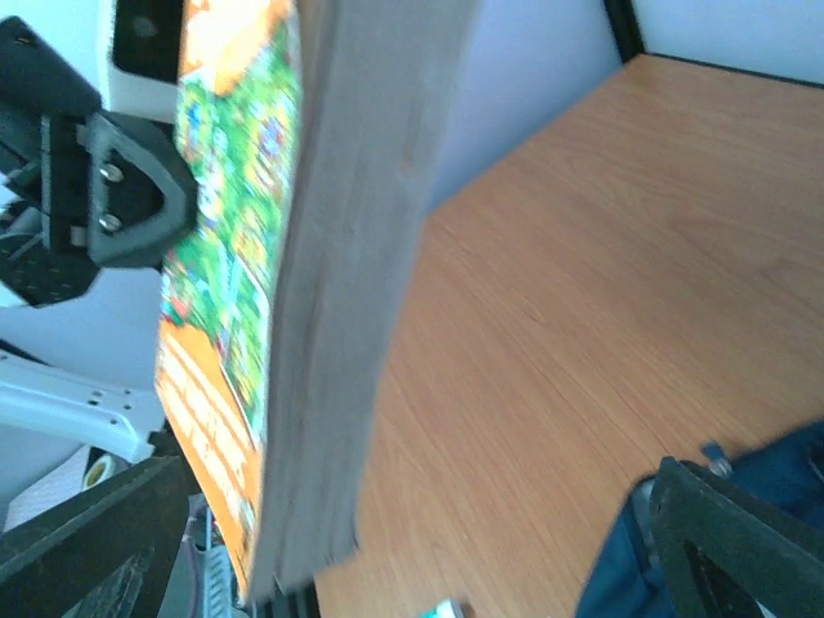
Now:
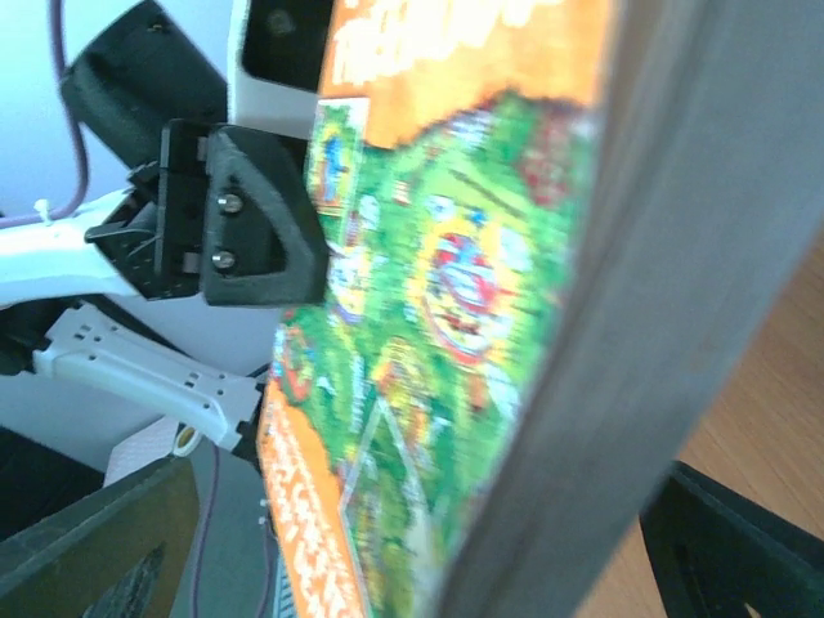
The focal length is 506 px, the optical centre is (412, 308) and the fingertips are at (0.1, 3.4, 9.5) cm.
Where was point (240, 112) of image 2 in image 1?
[115, 103]
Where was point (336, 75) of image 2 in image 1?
[190, 56]
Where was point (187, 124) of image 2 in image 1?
[64, 115]
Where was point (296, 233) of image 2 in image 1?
[170, 178]
